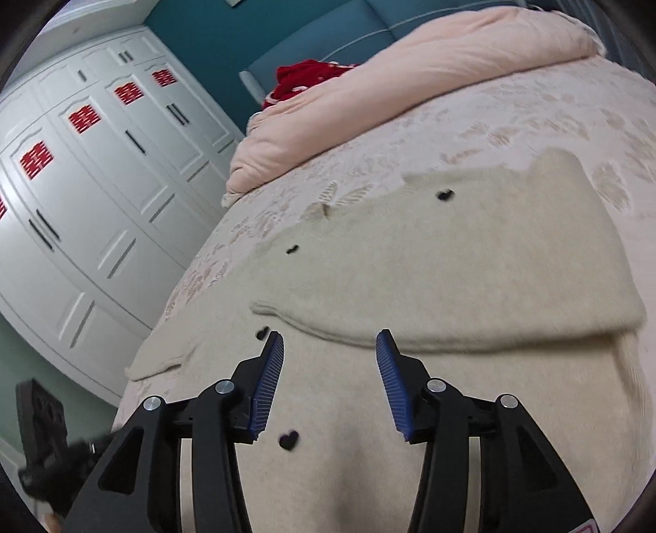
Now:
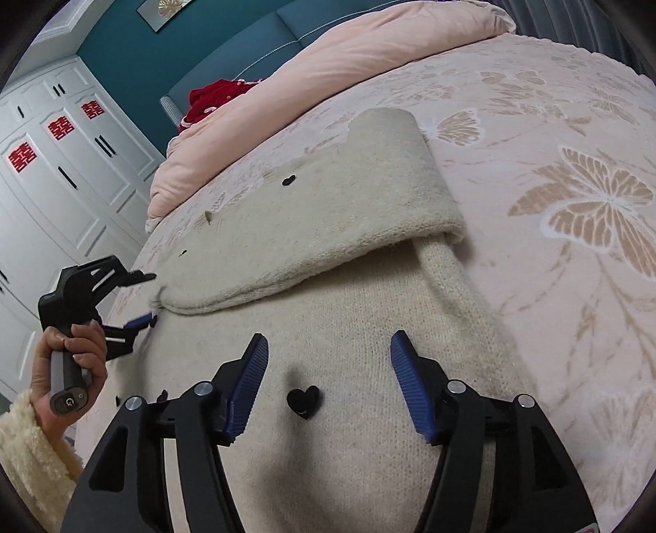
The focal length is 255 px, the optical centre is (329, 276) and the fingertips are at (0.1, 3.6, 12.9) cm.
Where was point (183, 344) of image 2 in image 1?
[316, 372]
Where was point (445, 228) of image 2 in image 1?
[638, 324]
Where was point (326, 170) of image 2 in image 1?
[505, 203]
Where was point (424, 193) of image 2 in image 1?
[626, 282]
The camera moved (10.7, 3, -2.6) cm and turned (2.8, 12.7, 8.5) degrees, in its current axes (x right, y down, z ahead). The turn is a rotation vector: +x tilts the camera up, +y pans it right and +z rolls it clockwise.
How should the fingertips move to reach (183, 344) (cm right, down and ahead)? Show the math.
Match in image 1: (316, 372)
Lens distortion: too large to triangulate
Depth by eye ≈ 21.0 cm
Right of the camera ≈ -14.1 cm
Down from the camera ≈ 6.6 cm
From the fingertips = (right, down, depth) - fingertips = (-14.1, 6.6, 21.0) - (0.1, 3.6, 12.9) = (-14.2, 3.0, 8.1) cm
Between the fingers? no
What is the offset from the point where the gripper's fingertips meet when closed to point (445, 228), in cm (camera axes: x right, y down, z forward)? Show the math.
Match in image 1: (638, 324)
Lens distortion: too large to triangulate
Depth by eye ≈ 11.7 cm
Right of the camera ≈ 5.8 cm
Down from the camera ≈ -2.4 cm
From the fingertips = (right, down, depth) - fingertips = (5.8, -2.4, 11.7) - (0.1, 3.6, 12.9) = (5.7, -6.0, -1.2) cm
Between the fingers? no
